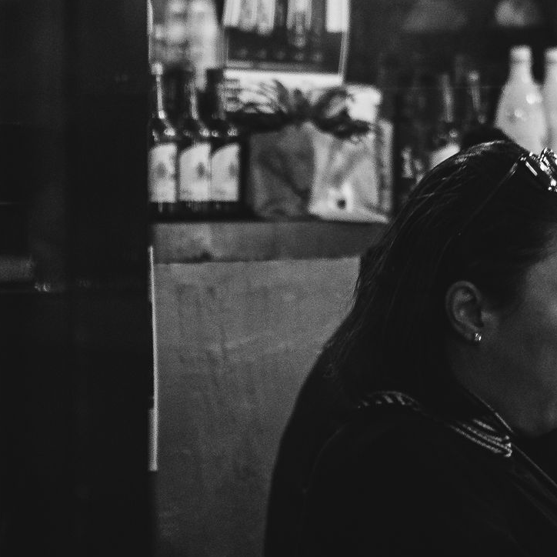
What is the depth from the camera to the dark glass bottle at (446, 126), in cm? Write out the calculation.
Edges: (446, 72), (437, 165)
Physical size across the line of sight ≈ 21.3 cm
Size in the image = sqrt((446 - 437)^2 + (165 - 72)^2) = 93 px
Focal length ≈ 2450 px
Distance = focal length * physical size / size in the image = 2450 * 21.3 / 93 = 561.1 cm
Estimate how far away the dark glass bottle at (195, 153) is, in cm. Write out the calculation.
Edges: (192, 73), (192, 215)
Physical size across the line of sight ≈ 30.2 cm
Size in the image = 215 - 73 = 142 px
Distance = focal length * physical size / size in the image = 2450 * 30.2 / 142 = 521.1 cm
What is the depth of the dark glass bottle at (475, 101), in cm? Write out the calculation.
Edges: (469, 64), (468, 146)
Physical size across the line of sight ≈ 19.0 cm
Size in the image = sqrt((469 - 468)^2 + (146 - 64)^2) = 82 px
Distance = focal length * physical size / size in the image = 2450 * 19.0 / 82 = 567.7 cm
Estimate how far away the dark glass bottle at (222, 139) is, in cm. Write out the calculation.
Edges: (217, 67), (230, 212)
Physical size across the line of sight ≈ 31.4 cm
Size in the image = sqrt((230 - 217)^2 + (212 - 67)^2) = 146 px
Distance = focal length * physical size / size in the image = 2450 * 31.4 / 146 = 526.9 cm
